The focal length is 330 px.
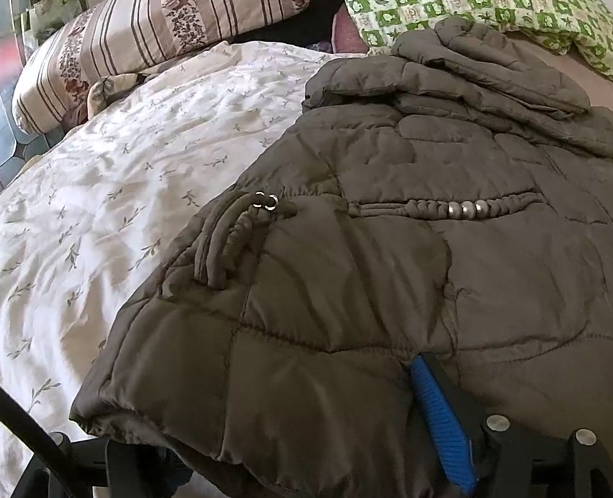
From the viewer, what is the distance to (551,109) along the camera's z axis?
0.256 meters

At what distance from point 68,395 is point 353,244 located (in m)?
0.147

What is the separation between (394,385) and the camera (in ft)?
0.323

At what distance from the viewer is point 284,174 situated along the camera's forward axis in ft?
0.645

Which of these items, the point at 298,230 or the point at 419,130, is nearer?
the point at 298,230

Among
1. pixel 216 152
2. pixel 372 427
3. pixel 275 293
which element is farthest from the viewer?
pixel 216 152

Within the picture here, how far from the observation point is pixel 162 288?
103 mm

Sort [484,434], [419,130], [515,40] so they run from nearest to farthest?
1. [484,434]
2. [419,130]
3. [515,40]

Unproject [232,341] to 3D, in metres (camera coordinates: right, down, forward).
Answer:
(-0.023, 0.028, 0.094)

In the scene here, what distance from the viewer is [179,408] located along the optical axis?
69mm

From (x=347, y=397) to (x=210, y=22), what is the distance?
0.736 meters

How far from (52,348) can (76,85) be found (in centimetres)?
72.1

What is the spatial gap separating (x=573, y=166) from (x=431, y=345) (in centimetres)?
28.0

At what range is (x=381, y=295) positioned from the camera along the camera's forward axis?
12.7cm

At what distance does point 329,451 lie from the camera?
0.074m

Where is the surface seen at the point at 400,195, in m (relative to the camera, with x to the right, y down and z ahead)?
(0.054, -0.032, 0.182)

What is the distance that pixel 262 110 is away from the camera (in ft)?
1.313

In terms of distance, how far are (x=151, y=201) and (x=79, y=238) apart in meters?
0.064

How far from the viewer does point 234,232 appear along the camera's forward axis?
0.135 m

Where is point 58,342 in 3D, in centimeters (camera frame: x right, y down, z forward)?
(-12.8, 4.5, 12.6)

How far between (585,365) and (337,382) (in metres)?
0.102

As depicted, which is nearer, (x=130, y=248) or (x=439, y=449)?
(x=439, y=449)

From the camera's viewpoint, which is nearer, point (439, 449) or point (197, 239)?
point (439, 449)
